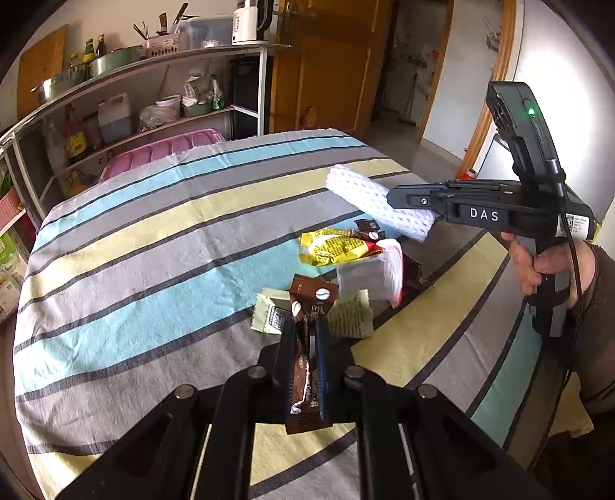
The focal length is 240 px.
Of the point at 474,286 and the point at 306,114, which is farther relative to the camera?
the point at 306,114

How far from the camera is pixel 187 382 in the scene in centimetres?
11.8

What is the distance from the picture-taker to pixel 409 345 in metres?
0.149

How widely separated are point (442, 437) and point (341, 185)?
21.6 centimetres

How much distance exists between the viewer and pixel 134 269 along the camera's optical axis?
0.164 meters

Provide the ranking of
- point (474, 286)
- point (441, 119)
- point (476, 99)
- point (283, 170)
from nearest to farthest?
point (474, 286)
point (283, 170)
point (476, 99)
point (441, 119)

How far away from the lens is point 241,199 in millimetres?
237

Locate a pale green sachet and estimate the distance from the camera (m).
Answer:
(269, 315), 0.138 m

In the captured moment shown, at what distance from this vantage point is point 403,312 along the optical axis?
16.7 cm

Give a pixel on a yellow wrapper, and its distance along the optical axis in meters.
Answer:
[334, 250], 0.173 meters

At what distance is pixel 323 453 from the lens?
10.0cm

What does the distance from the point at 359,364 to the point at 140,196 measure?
0.957ft

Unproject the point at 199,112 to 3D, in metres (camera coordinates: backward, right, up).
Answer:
(-0.865, -0.494, 0.718)

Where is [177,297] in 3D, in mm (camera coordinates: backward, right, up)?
(-155, -93, -24)

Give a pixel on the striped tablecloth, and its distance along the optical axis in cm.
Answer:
(154, 269), 16.8 cm

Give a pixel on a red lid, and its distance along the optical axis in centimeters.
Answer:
(394, 272), 14.5 centimeters

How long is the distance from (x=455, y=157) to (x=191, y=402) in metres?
2.706

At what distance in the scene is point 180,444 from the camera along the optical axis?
0.044 m

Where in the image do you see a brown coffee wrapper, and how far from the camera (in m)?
(313, 296), 0.125 m

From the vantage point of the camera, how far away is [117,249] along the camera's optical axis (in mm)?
176

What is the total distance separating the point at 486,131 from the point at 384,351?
1.329 m

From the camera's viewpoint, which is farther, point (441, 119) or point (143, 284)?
point (441, 119)
